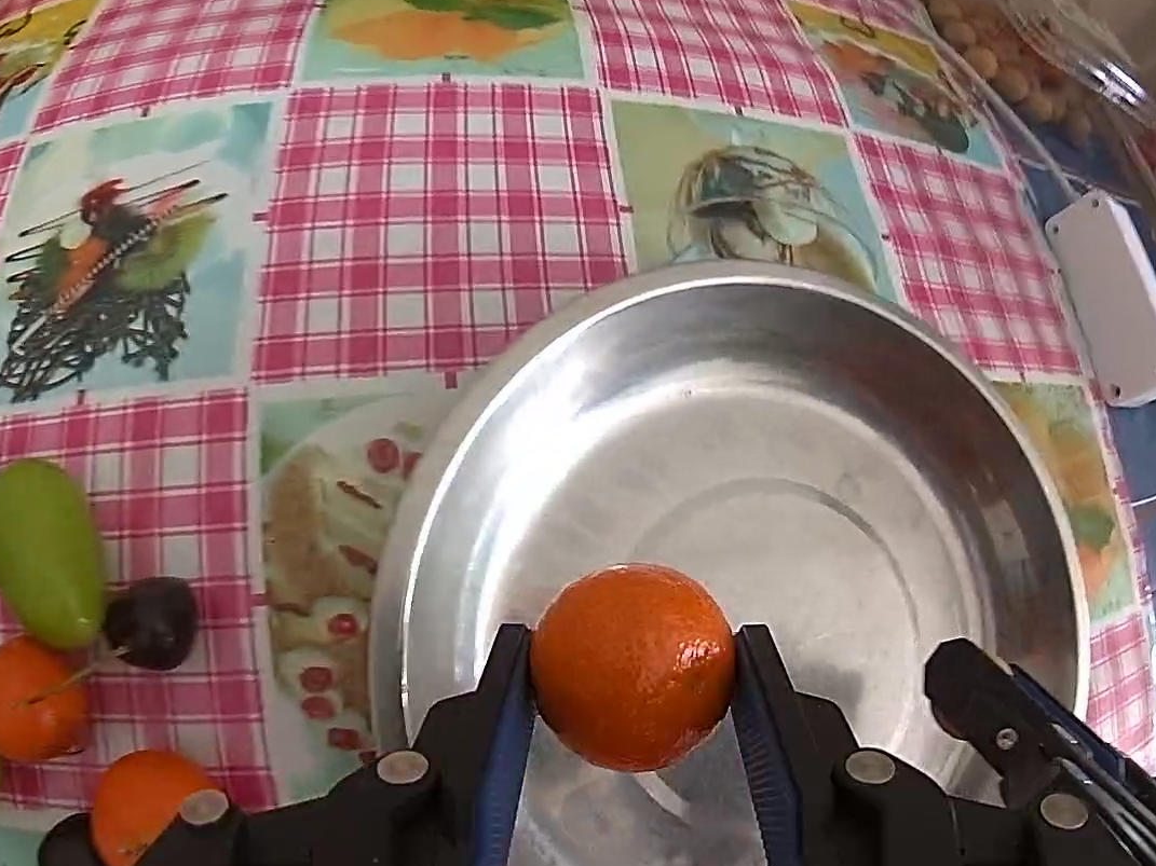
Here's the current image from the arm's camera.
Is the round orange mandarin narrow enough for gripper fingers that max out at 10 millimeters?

nope

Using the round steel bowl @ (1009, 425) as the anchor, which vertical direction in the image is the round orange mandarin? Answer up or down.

down

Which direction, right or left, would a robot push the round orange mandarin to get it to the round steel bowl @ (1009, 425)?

right

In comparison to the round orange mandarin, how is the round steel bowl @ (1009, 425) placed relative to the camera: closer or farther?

farther

